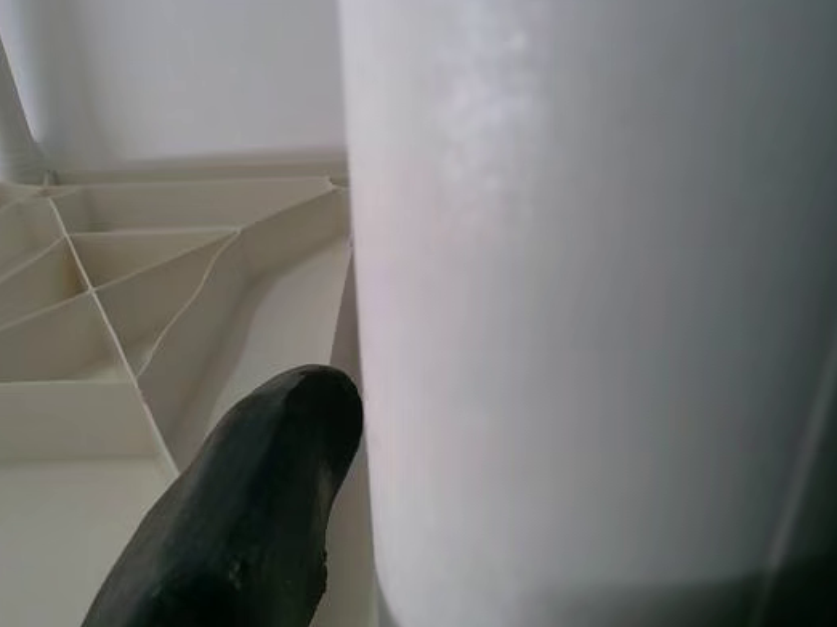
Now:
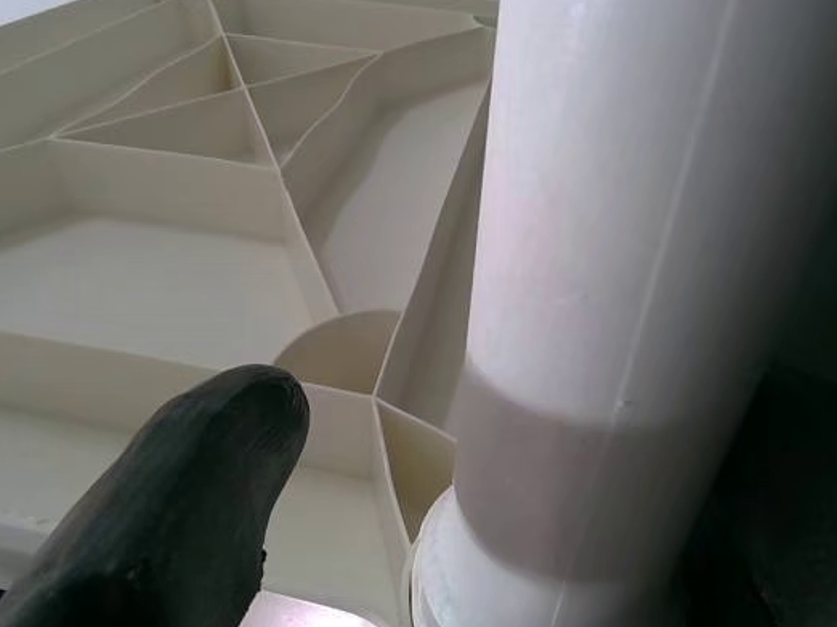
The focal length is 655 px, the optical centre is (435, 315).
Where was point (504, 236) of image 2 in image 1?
moved
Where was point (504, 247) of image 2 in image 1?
moved
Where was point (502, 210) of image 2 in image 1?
moved
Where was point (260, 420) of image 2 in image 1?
on the gripper
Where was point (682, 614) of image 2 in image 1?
out of view
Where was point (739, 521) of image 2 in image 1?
on the gripper
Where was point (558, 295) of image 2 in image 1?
moved
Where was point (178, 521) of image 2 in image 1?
on the gripper
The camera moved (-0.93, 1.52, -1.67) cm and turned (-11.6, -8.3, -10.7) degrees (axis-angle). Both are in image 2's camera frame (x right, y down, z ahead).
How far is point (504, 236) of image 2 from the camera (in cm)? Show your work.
Same point in image 1: it moved, so can't triangulate
Estimated depth ≈ 6.3 cm
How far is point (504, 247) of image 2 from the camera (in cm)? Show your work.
Same point in image 1: it moved, so can't triangulate
Estimated depth ≈ 6.3 cm
